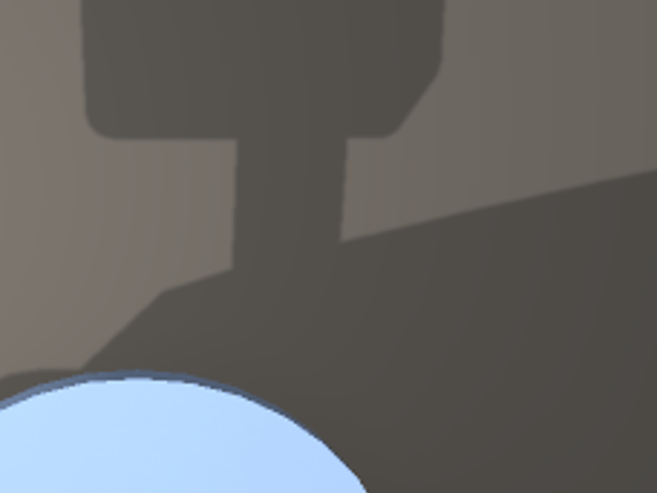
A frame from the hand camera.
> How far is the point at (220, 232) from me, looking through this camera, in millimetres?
Roughly 106 millimetres.
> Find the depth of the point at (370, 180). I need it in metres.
Maybe 0.112 metres.
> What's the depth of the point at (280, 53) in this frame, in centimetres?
About 10.4 centimetres from the camera.
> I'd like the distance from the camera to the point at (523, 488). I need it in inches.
Maybe 5.0 inches.
